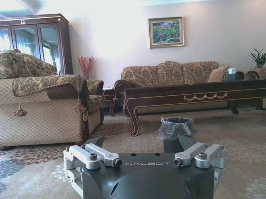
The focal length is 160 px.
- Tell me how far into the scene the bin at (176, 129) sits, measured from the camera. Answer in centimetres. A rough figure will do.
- approx. 108 cm
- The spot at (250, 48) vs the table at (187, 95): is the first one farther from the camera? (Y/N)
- Y
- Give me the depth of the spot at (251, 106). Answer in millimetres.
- approx. 2903 mm
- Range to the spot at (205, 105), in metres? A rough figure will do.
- approx. 2.76 m
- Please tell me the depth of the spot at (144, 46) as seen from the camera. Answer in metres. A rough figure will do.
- approx. 3.67 m
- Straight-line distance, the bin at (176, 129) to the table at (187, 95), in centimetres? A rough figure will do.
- approx. 72 cm
